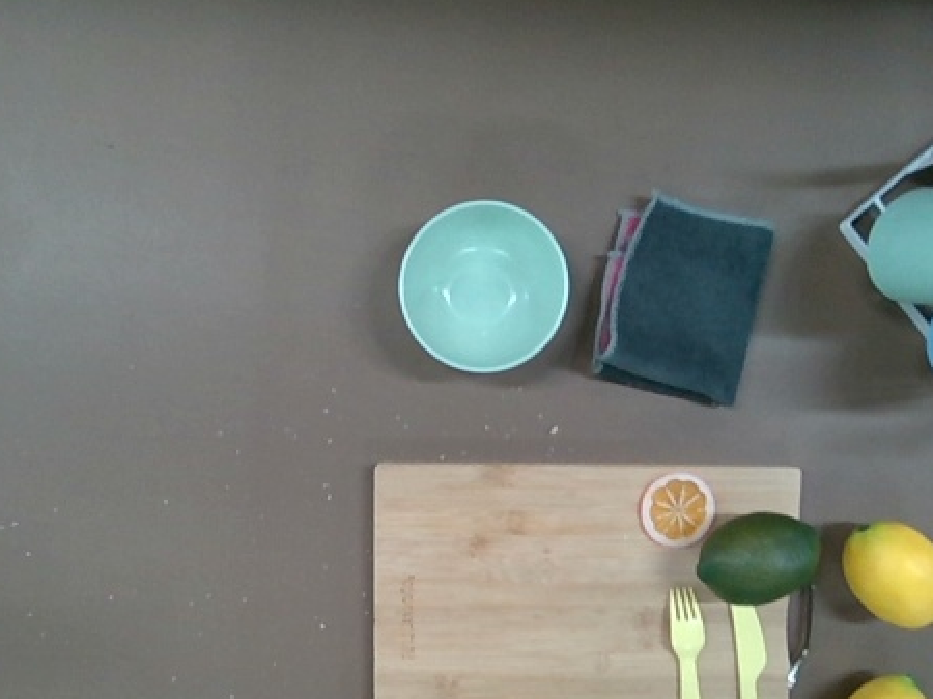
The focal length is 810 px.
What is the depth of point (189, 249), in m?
0.624
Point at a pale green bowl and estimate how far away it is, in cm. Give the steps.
Pixel: (482, 287)
Edge pixels: (484, 200), (484, 372)
Apparent size = 372 − 200 = 172 px
Actual size ≈ 12.2 cm
Depth = focal length × actual size ÷ apparent size = 810 × 12.2 ÷ 172 = 57.5 cm
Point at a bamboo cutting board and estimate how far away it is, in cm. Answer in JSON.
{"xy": [579, 610], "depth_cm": 62.8}
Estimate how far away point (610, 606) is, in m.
0.627
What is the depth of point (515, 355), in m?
0.583
